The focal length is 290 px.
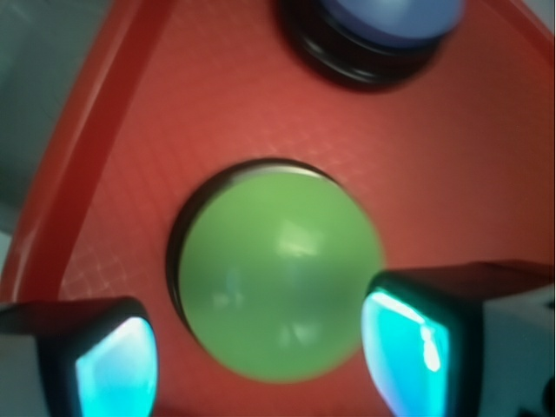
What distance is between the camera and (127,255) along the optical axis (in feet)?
0.398

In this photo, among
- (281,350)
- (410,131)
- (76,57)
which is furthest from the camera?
(410,131)

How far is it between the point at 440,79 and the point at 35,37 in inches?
7.85

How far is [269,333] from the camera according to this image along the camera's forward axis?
0.311ft

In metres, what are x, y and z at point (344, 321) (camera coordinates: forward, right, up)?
(0.099, 0.028, -0.038)

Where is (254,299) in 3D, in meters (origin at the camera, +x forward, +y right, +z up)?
(0.094, -0.003, -0.029)

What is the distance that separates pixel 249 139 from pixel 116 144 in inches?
2.26

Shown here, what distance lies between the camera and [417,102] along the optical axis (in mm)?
143

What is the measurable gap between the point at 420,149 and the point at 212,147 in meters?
0.104

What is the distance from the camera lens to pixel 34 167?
0.116 metres

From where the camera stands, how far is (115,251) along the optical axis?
12.0 cm

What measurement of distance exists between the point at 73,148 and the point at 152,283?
0.205 feet

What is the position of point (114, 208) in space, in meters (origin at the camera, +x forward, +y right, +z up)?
(0.120, -0.064, 0.002)

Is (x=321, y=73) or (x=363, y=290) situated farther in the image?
(x=321, y=73)

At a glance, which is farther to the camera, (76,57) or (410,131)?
(410,131)

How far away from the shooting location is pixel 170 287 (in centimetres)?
11.9

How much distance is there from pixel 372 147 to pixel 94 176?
4.99 inches

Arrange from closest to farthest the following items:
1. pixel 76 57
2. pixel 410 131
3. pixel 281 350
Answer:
pixel 281 350, pixel 76 57, pixel 410 131

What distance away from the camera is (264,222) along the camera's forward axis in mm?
96

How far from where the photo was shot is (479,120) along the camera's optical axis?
5.88 inches

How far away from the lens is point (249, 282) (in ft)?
0.308

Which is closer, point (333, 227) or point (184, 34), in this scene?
point (333, 227)

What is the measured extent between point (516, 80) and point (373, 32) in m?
0.117
